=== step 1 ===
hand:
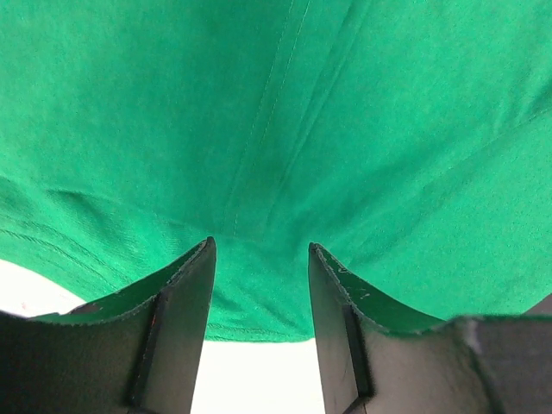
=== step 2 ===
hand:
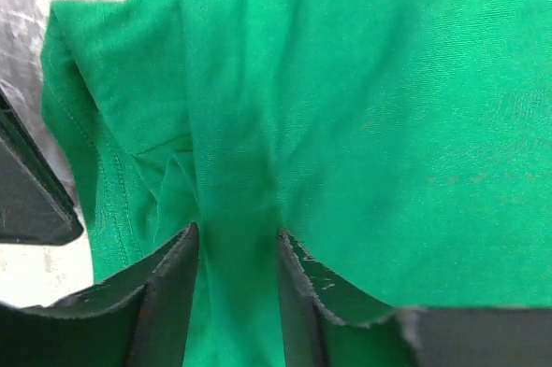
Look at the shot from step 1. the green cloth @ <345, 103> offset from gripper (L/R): Right: 3.6 cm.
